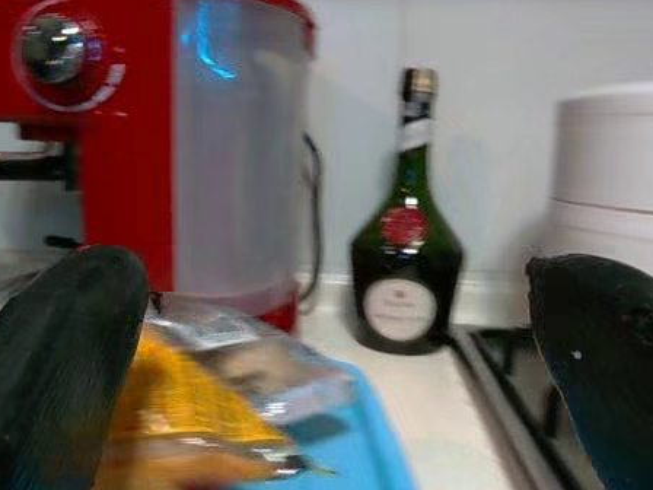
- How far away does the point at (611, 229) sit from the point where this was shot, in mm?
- Around 374 millimetres.
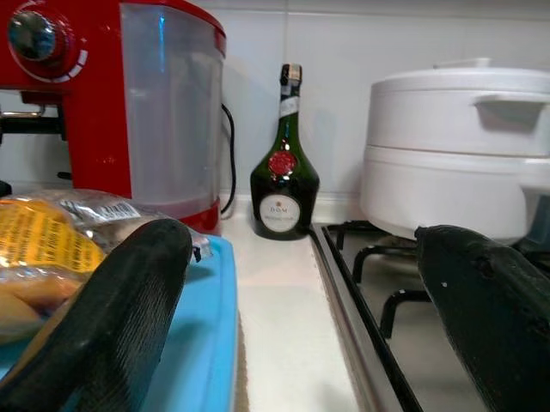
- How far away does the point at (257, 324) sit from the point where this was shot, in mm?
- Around 281 millimetres.
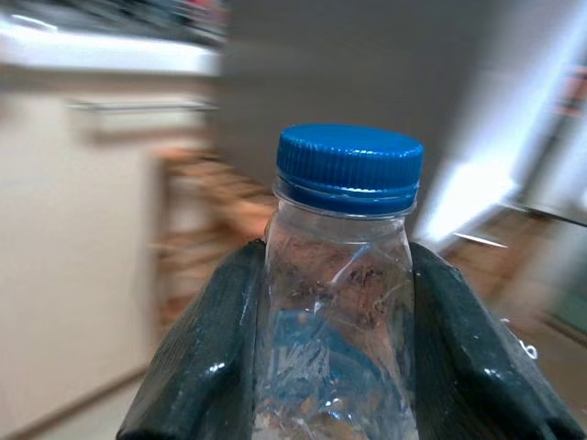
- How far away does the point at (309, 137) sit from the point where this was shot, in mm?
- Around 73 millimetres.
